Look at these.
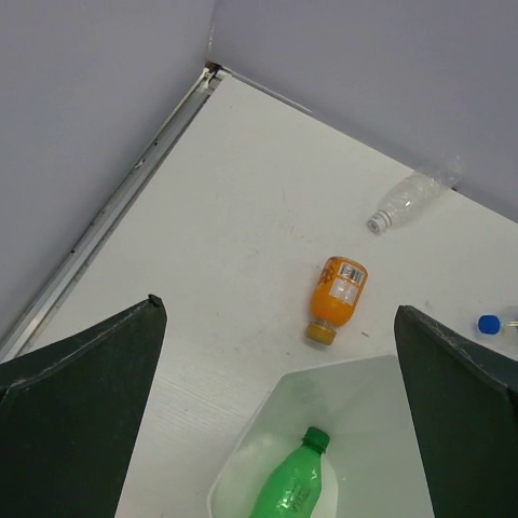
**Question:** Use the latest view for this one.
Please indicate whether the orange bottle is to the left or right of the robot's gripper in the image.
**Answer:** right

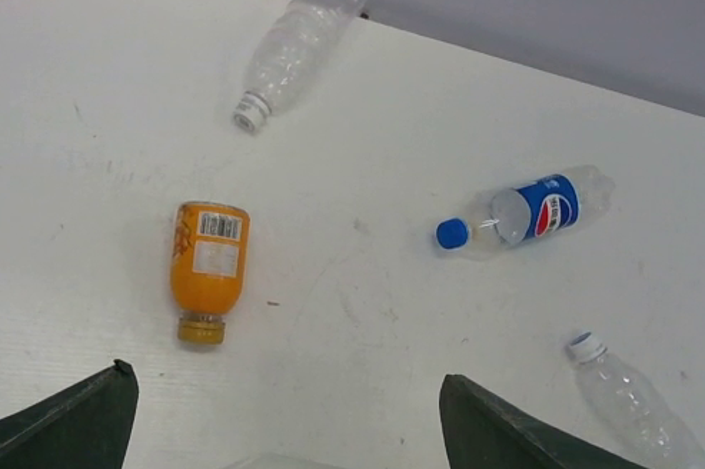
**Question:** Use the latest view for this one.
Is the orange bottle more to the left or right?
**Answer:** left

